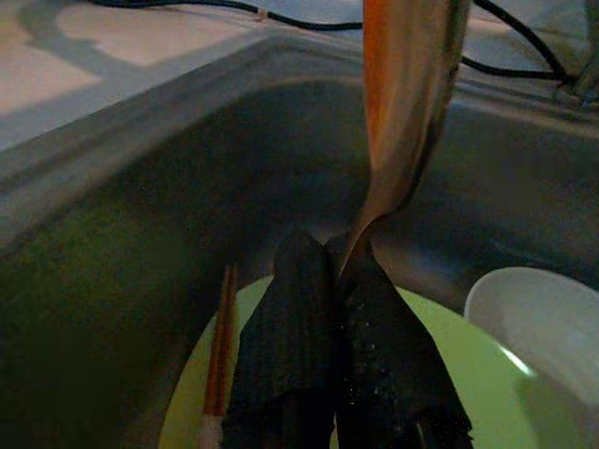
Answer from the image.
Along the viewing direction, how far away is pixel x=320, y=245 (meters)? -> 0.083m
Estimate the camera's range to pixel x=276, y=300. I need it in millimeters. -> 67mm
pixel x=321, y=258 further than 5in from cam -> no
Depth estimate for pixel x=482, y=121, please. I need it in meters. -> 0.281m
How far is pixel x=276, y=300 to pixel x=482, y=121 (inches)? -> 10.7in
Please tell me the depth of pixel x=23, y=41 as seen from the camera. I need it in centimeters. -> 25.6cm
